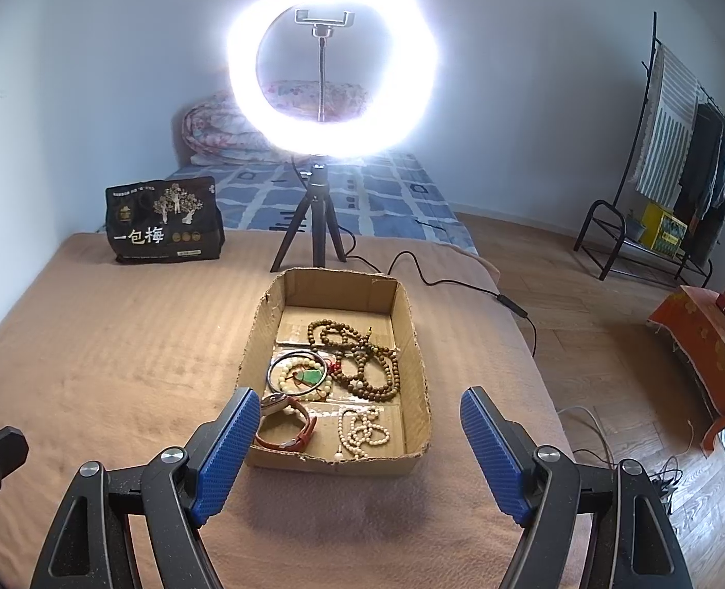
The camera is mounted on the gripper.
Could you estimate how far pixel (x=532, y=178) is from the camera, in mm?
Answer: 1634
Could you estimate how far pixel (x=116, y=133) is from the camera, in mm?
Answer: 630
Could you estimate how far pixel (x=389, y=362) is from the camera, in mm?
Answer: 389
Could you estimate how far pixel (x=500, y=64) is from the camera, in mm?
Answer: 1244
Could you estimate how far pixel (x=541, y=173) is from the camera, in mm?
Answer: 1608
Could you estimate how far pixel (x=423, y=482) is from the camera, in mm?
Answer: 270
